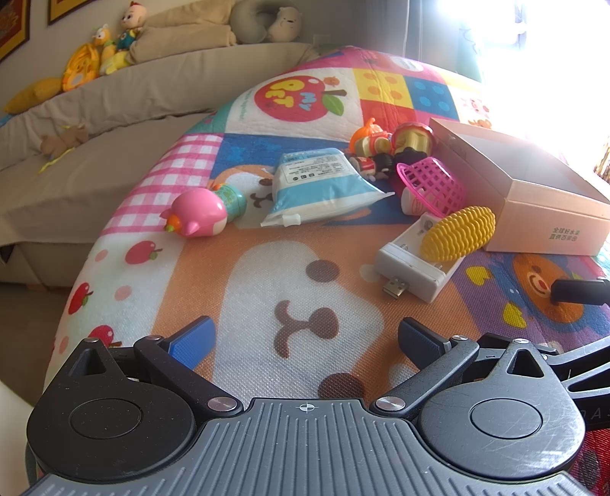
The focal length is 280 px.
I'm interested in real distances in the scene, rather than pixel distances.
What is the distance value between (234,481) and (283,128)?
1.301 feet

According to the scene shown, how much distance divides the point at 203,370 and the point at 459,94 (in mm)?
615

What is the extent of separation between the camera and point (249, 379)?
0.427 ft

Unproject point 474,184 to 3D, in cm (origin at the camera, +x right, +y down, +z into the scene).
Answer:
(15.4, -6.2, 22.4)

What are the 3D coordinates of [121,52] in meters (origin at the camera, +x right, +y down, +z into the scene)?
(-0.843, -0.910, 0.849)

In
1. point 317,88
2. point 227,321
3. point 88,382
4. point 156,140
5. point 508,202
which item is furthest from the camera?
point 156,140

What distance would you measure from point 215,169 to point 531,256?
1.127 ft

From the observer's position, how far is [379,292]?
180 millimetres

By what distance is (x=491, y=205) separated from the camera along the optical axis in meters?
0.20

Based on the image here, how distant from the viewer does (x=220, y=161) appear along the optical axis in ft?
1.03

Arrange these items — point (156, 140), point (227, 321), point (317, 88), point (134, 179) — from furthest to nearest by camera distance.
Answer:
1. point (156, 140)
2. point (134, 179)
3. point (317, 88)
4. point (227, 321)

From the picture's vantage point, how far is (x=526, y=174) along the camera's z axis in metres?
0.35

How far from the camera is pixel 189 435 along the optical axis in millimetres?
48

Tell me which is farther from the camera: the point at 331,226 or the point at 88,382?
the point at 331,226

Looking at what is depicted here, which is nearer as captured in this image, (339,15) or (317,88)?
(317,88)

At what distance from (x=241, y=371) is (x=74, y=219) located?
2.520 ft

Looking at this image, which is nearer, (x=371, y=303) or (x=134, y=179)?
(x=371, y=303)

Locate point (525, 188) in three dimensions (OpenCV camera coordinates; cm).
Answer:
(17.2, -4.9, 17.0)

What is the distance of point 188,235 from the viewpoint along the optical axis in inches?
7.88

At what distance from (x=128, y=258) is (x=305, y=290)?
0.14 m

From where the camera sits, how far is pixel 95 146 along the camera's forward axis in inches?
30.51

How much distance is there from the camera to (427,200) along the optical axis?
0.22 m

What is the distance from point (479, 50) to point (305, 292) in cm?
166.7
